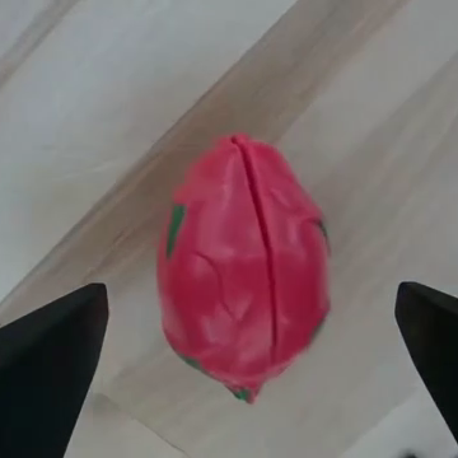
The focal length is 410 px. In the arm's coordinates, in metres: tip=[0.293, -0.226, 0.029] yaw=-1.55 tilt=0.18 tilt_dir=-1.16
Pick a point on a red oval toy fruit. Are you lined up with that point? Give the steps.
Red oval toy fruit: at (244, 241)
Spot straight below the gripper: (256, 305)
Error right in the image ≈ -0.005 m
Error up in the image ≈ 0.020 m
Image right, in the arm's axes = (cos(yaw), sin(yaw)) = (cos(-1.55), sin(-1.55)) = (0.021, -1.000)
Image up, in the arm's axes = (-sin(yaw), cos(yaw)) = (1.000, 0.021)
Move = error right × image right + error up × image up = -0.005 × (0.021, -1.000) + 0.020 × (1.000, 0.021) = (0.020, 0.005) m
Target = tip + move = (0.293, -0.226) + (0.020, 0.005) = (0.313, -0.221) m
Distance to move = √(0.020² + 0.005²) = 0.021 m
Lined up (within 0.02 m)? 0.021 ≥ 0.02, so no
